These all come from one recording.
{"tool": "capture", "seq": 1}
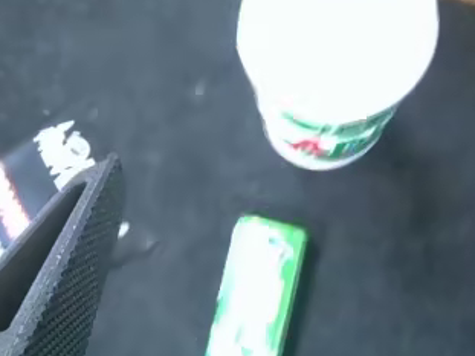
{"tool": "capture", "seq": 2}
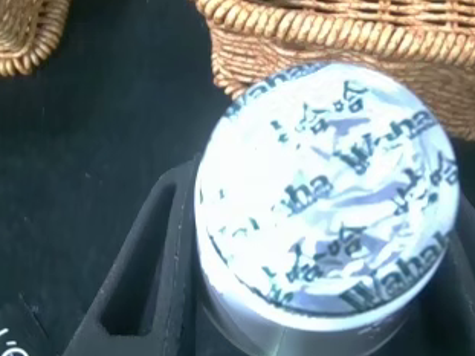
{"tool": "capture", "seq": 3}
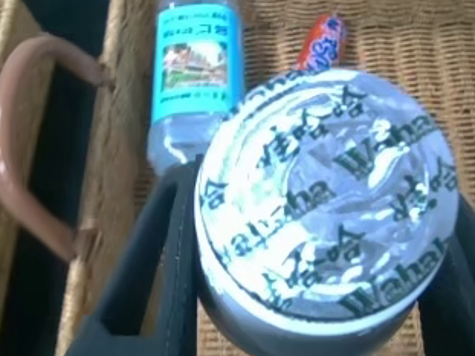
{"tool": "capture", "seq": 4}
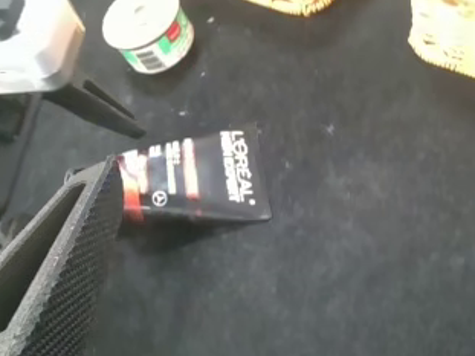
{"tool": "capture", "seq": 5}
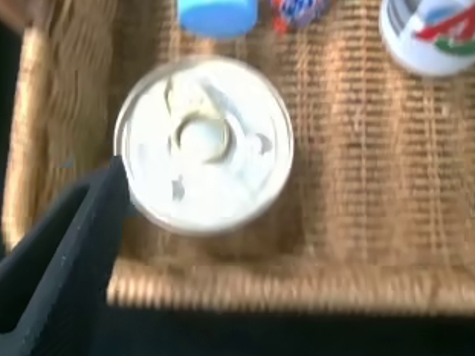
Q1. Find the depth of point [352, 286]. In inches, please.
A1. 5.9

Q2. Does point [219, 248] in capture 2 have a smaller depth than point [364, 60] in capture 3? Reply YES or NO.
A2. YES.

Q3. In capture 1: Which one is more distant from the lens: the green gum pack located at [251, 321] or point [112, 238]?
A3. green gum pack located at [251, 321]

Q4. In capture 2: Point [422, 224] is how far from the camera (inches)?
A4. 3.3

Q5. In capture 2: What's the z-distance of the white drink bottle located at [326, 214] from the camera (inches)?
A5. 3.3

